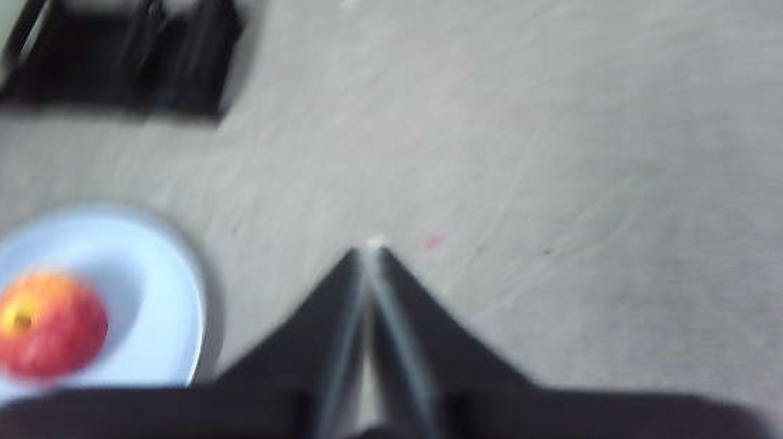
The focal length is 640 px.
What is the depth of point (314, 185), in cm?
53.8
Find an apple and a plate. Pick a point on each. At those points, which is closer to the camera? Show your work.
Apple: at (41, 326), depth: about 41.4 cm
Plate: at (154, 299), depth: about 49.0 cm
Compare the depths: 41.4 < 49.0
Answer: apple
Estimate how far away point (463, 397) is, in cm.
6.1
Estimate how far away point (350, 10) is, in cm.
63.8
